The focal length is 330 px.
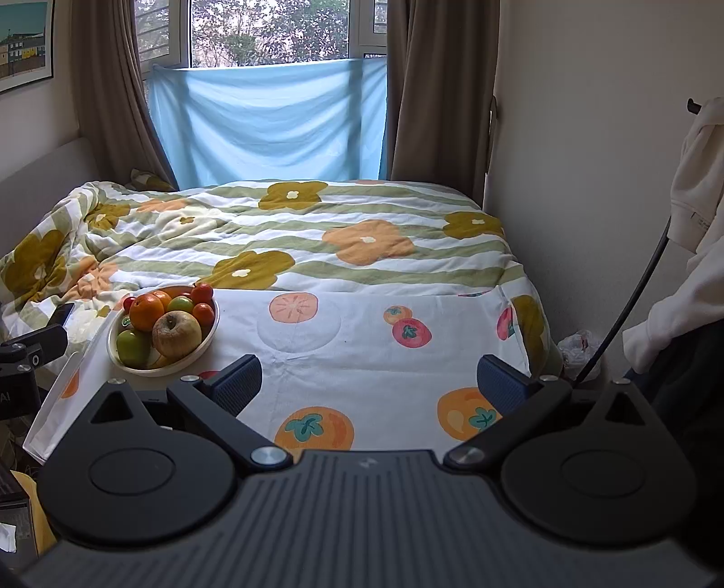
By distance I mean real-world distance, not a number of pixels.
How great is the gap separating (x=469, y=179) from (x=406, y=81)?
0.587 metres

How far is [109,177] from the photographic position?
1.475m

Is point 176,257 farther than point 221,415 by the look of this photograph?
Yes

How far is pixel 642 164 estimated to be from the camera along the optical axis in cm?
58.8

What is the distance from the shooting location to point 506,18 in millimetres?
1078

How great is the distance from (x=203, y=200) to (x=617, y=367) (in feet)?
5.292

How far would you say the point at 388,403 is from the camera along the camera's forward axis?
1.325 ft

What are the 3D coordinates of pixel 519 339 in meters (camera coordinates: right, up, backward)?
(0.219, -0.088, -0.441)

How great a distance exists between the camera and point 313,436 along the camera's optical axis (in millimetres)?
361

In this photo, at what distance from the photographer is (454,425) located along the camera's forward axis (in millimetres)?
376

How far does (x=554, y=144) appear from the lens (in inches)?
38.04

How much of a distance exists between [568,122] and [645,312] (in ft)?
2.115

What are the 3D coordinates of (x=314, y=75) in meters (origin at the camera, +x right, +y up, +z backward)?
(-0.255, 1.012, -1.458)

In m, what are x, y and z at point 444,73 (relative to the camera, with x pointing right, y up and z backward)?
(0.361, 0.937, -1.315)

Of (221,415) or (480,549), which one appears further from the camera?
(221,415)

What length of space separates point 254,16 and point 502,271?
1670mm

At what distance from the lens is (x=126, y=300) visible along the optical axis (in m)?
0.457

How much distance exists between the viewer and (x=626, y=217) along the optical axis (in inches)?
26.58

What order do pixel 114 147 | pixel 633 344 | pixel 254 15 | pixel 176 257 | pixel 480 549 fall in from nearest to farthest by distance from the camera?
1. pixel 480 549
2. pixel 633 344
3. pixel 176 257
4. pixel 254 15
5. pixel 114 147

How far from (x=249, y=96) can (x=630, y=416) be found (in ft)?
6.055

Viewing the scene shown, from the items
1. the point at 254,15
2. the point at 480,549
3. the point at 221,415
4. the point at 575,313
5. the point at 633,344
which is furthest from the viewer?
the point at 254,15

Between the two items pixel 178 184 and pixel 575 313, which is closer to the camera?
pixel 575 313

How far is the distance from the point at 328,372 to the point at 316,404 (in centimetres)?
5.6
